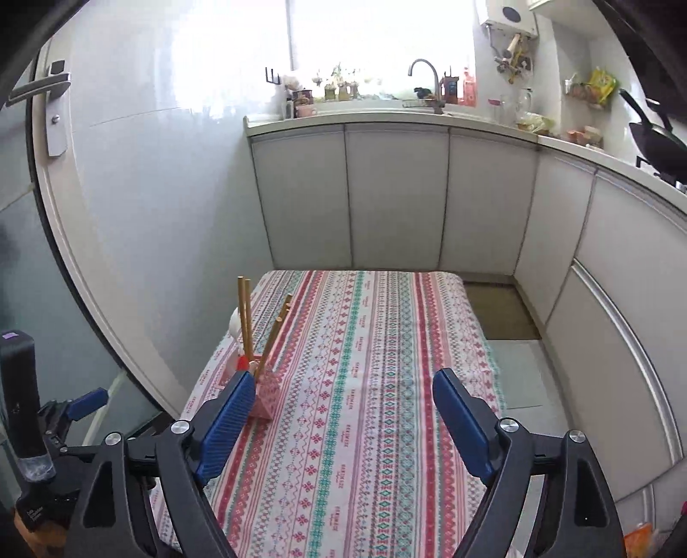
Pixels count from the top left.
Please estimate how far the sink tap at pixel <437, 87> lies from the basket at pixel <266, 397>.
59.0 in.
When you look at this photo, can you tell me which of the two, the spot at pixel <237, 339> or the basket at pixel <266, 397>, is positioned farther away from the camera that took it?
The spot at pixel <237, 339>.
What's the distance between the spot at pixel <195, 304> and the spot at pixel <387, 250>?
32.1 in.
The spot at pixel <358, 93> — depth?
46.8 in.
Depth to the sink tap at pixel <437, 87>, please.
37.9 in.
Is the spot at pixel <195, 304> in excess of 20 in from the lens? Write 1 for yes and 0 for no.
1
